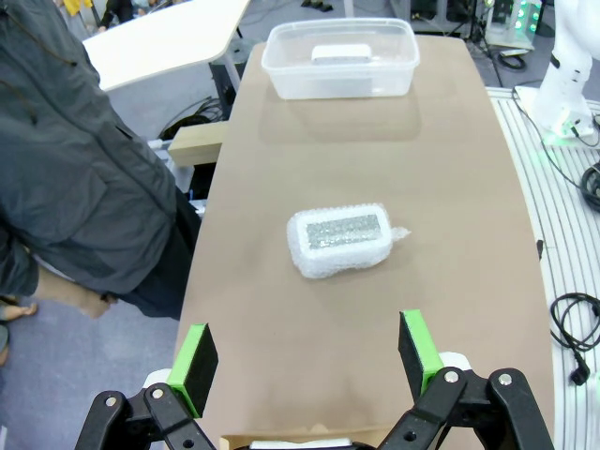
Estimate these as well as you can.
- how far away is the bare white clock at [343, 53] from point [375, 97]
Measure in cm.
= 12.1
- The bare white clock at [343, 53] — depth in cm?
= 67.2
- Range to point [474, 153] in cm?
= 59.5
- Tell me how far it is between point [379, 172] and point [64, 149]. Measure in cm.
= 55.1
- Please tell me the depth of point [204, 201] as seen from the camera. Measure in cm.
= 161.9
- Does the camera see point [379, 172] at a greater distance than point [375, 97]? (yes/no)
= No
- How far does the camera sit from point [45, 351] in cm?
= 156.8
